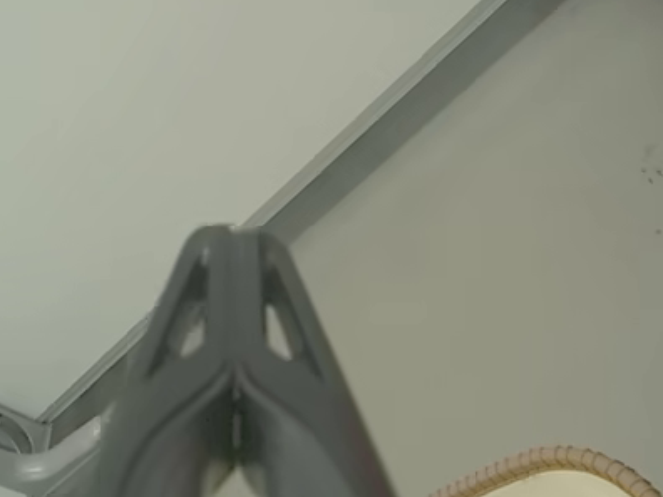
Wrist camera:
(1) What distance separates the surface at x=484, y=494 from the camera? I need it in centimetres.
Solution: 47.1 cm
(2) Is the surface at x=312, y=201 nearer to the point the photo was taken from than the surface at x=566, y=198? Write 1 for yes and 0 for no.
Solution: 0
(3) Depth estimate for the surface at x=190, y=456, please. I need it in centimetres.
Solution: 7.2 cm
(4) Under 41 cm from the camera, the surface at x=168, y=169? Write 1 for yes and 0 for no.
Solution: 0
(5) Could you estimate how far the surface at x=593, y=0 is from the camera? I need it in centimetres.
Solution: 81.9 cm
